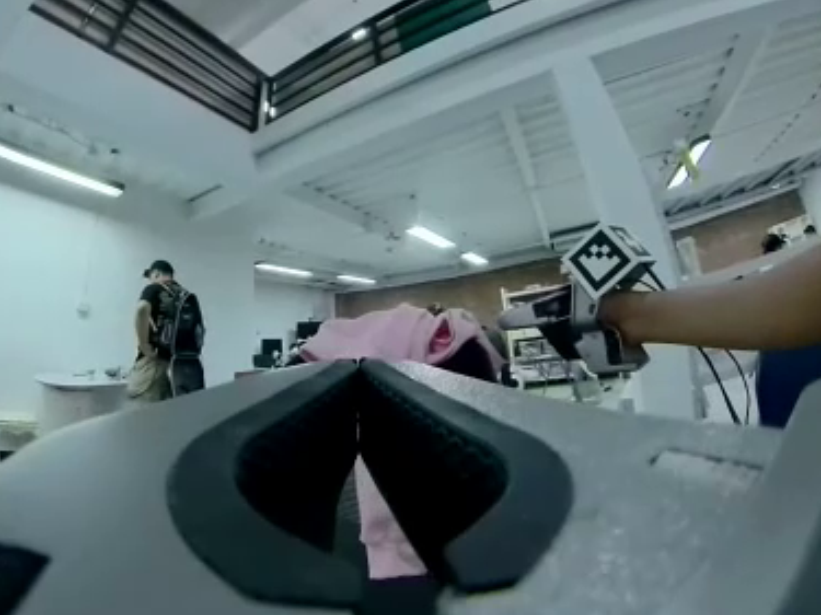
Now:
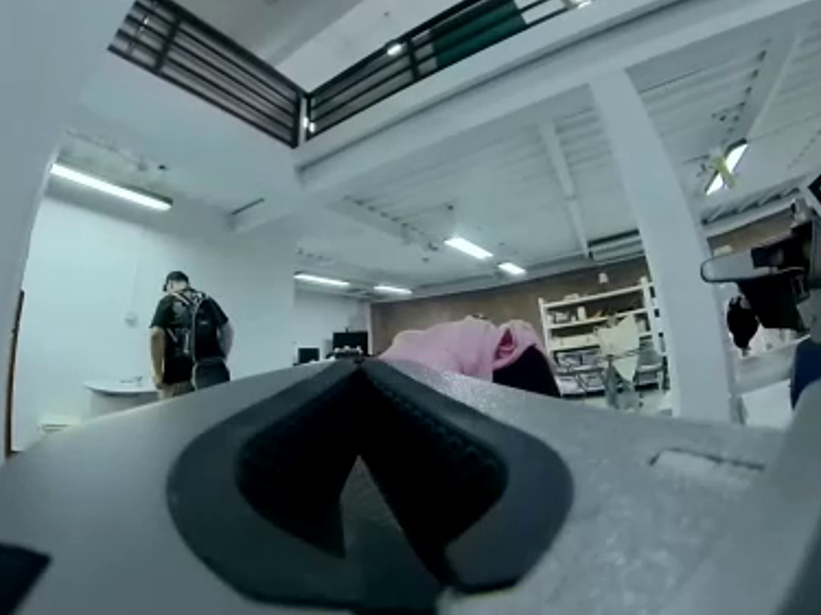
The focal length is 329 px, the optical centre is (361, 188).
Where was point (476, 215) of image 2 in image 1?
[438, 204]
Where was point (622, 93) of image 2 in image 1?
[587, 82]
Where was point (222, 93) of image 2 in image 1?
[178, 73]
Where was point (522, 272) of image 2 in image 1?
[484, 262]
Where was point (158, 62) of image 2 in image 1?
[112, 40]
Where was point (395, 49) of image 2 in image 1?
[359, 33]
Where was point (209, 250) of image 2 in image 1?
[165, 239]
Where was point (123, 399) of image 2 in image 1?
[76, 393]
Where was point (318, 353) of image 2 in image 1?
[281, 344]
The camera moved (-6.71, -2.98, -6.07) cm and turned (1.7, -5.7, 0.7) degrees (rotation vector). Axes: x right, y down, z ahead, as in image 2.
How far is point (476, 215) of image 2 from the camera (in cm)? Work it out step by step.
Same point in image 1: (438, 204)
Lens distortion: small
Without the rotation = (438, 204) rotated by (-1.7, 5.7, -0.7) degrees = (474, 213)
Disparity in x = 474 - 476 = -2 px, too small to triangulate
Depth ≈ 409.9 cm
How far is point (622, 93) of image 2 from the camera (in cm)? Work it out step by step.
Same point in image 1: (587, 82)
Lens distortion: too large to triangulate
Depth ≈ 150.9 cm
